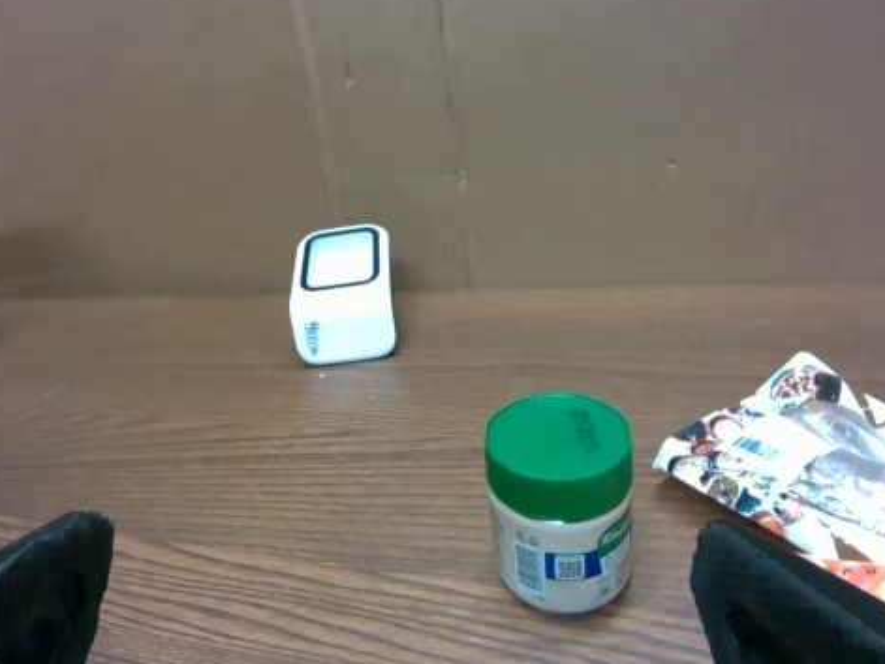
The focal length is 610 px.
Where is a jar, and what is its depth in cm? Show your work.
Position in the image: (557, 437)
Edge pixels: (558, 394), (558, 612)
Apparent size = 612 - 394 = 218 px
Real size ~ 10.0 cm
Depth = focal length * real size / apparent size = 610 * 10.0 / 218 = 28.0 cm
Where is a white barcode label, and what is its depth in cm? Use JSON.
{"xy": [528, 559], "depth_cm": 27.3}
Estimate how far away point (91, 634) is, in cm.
9.2
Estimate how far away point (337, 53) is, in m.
0.59
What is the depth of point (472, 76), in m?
0.56
